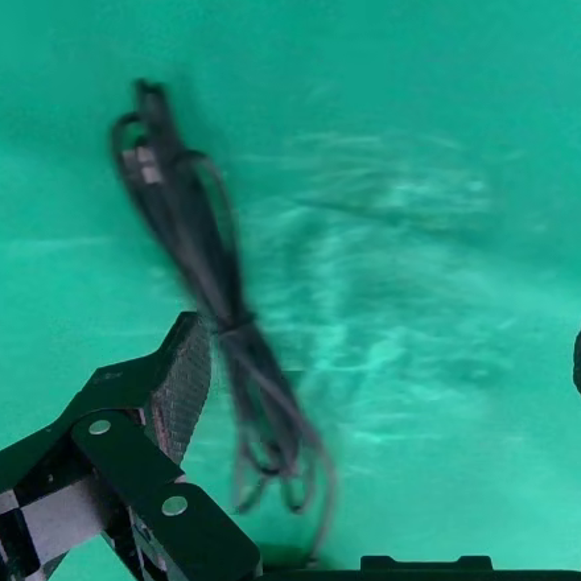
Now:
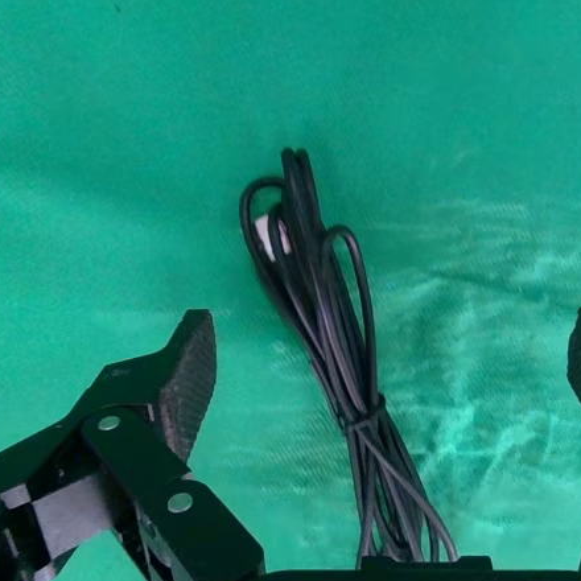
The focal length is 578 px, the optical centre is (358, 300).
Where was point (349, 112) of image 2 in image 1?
[209, 50]
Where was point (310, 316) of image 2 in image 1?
[182, 240]
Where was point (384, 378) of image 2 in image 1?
[259, 299]
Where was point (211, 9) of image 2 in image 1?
out of view
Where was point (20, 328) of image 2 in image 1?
out of view
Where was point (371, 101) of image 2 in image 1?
[230, 38]
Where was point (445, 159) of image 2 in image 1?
[303, 93]
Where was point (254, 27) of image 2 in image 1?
out of view
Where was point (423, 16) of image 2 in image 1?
out of view
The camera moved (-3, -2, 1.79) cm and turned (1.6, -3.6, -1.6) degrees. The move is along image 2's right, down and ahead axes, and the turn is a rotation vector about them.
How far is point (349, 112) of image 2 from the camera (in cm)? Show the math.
Same point in image 1: (209, 50)
Lens distortion: small
Without the rotation = (209, 50) rotated by (-1.6, 3.6, 1.6) degrees = (255, 69)
Parallax in x = 255 - 349 = -94 px
Pixels from centre = 255 - 358 = -103 px
Depth = (focal length × move right - pixels from centre × move ahead) / parallax = (578 × (-3) - (-103) × 1.79) / (-94) = (-1734 - (-184.37)) / (-94) = -1549.63 / (-94) = 16.5 cm
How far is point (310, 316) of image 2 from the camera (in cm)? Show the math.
Same point in image 1: (182, 240)
Lens distortion: small
Without the rotation = (182, 240) rotated by (-1.6, 3.6, 1.6) degrees = (223, 253)
Parallax in x = 223 - 310 = -87 px
Pixels from centre = 223 - 358 = -135 px
Depth = (focal length × move right - pixels from centre × move ahead) / parallax = (578 × (-3) - (-135) × 1.79) / (-87) = (-1734 - (-241.65)) / (-87) = -1492.35 / (-87) = 17.2 cm
